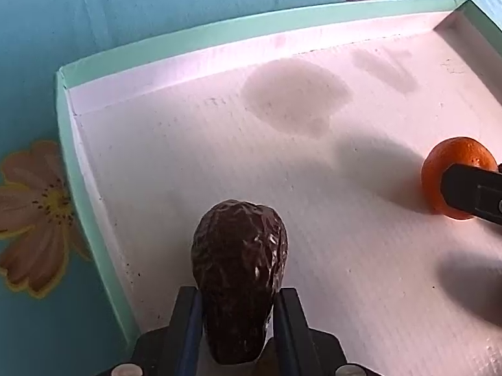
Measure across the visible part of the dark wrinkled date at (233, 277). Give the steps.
Real size ≈ 5.3 cm
Edge pixels: (219, 362), (247, 202)
Size in pixels = √((247 − 219)² + (362 − 202)²) = 162 px
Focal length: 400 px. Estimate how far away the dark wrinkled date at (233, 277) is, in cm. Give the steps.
Distance = focal length × real size ÷ size in pixels = 400 × 5.3 ÷ 162 = 13.1 cm
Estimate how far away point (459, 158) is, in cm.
15.5
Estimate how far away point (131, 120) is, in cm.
17.7
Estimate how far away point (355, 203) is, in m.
0.17
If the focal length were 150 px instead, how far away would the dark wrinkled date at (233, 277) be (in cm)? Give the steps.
Distance = focal length × real size ÷ size in pixels = 150 × 5.3 ÷ 162 = 4.9 cm
